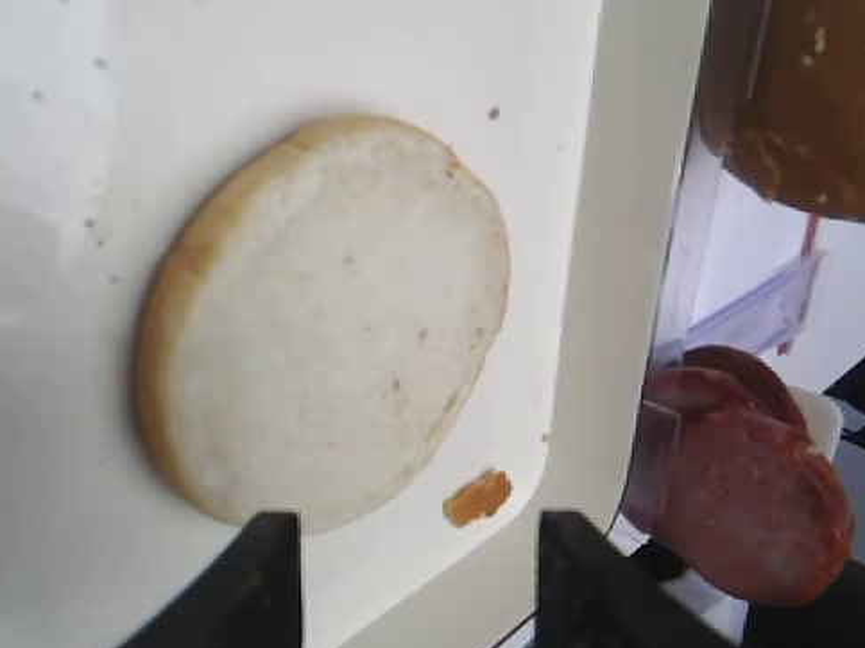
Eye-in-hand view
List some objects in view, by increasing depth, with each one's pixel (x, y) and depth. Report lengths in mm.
1. round bread slice: [310, 341], 167 mm
2. red salami slice: [753, 505], 260 mm
3. red salami slice: [686, 391], 273 mm
4. red salami slice: [762, 383], 279 mm

